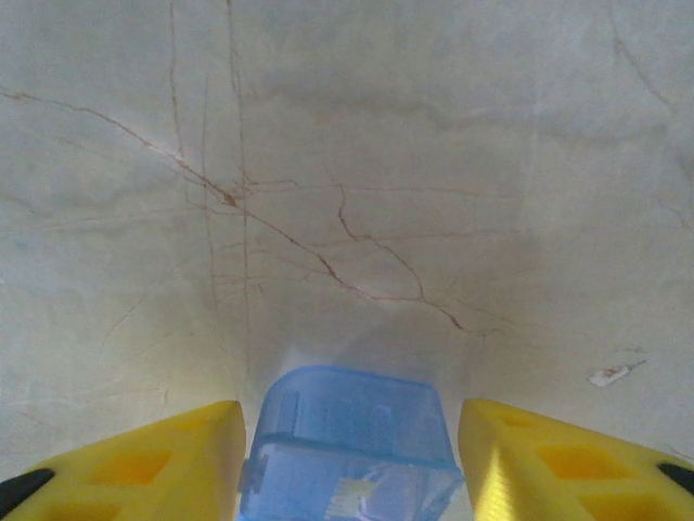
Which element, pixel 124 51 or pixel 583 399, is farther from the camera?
pixel 583 399

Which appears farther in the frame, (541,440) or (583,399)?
(583,399)

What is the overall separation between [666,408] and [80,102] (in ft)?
0.441

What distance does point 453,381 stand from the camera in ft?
0.312

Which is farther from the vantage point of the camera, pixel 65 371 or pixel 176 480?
pixel 65 371

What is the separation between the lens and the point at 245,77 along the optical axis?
0.206 feet

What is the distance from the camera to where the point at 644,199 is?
0.236 feet

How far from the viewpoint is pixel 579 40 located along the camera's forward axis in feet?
0.196

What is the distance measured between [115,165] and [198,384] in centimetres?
5.2

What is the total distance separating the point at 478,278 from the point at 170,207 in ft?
0.189

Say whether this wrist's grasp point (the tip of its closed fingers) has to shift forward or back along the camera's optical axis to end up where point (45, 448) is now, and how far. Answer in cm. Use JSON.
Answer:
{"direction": "forward", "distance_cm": 1.8}

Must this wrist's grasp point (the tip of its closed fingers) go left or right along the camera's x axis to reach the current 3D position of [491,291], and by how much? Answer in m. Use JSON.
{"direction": "right", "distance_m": 0.027}

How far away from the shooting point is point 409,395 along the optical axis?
9.2 cm

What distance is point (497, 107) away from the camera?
0.065 metres

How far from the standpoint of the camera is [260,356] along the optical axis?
9.2 centimetres

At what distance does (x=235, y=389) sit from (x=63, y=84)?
2.66 inches

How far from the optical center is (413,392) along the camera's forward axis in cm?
9.3

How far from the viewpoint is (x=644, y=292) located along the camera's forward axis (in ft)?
0.269

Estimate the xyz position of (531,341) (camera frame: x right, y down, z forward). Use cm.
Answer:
(4.0, 1.7, 8.9)

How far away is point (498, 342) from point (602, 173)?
3.8 cm

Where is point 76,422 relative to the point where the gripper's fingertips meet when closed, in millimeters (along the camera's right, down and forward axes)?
(-67, 5, 12)

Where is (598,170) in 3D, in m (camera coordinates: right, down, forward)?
(0.042, -0.015, 0.069)

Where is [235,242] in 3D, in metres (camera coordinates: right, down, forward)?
(-0.019, -0.004, 0.077)

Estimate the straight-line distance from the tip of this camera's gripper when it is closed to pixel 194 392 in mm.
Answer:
36
